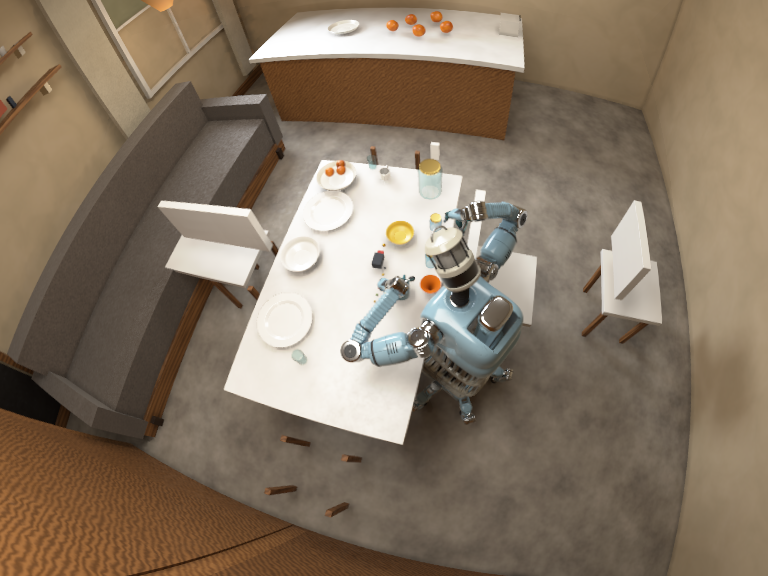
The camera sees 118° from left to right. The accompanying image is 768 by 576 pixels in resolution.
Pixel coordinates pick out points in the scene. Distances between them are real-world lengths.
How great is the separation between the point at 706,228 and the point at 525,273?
179.0 centimetres

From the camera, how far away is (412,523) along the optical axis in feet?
6.571

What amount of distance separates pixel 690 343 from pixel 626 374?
2.351 feet

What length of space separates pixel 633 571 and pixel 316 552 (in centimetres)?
210.5

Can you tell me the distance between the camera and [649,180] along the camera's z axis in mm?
3003

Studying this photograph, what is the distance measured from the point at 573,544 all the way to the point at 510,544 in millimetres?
435

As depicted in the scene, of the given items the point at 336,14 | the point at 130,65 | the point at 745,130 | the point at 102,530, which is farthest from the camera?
the point at 336,14

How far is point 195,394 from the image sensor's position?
99.30 inches

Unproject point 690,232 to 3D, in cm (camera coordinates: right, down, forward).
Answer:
(265.5, -48.1, 245.1)

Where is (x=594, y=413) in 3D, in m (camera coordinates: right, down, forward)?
(1.431, 0.853, 2.166)

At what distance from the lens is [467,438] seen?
2.216 metres

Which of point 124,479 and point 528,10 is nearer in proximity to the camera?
point 124,479

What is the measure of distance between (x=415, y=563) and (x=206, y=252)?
248.4 centimetres

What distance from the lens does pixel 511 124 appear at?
11.391 feet

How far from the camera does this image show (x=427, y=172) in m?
1.978

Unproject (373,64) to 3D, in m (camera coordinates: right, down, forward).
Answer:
(-0.095, -2.017, 2.960)

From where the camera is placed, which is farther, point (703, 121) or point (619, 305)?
point (703, 121)

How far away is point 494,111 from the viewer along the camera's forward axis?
121.60 inches

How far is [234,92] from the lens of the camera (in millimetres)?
4209

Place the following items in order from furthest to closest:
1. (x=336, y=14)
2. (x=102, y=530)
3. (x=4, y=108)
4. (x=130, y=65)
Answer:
(x=336, y=14) > (x=130, y=65) > (x=4, y=108) > (x=102, y=530)

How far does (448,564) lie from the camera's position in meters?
1.851

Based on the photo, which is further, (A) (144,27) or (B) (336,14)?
(B) (336,14)

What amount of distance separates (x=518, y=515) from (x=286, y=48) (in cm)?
431.9
